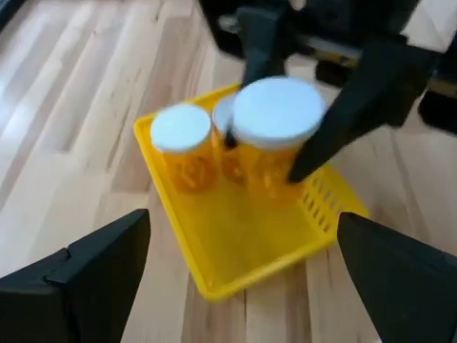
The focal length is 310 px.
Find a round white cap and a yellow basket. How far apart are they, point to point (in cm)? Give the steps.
Round white cap: pixel (182, 122), depth ~ 22.8 cm
Yellow basket: pixel (243, 239), depth ~ 24.5 cm
Gap across the image ~ 10.1 cm
Depth gap = 24.5 - 22.8 = 1.7 cm
Straight-line distance = sqrt(gap across the image**2 + depth gap**2) = sqrt(10.1**2 + 1.7**2) = 10.2 cm
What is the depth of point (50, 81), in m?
0.38
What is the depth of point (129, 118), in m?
0.33
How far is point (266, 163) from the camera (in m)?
0.16
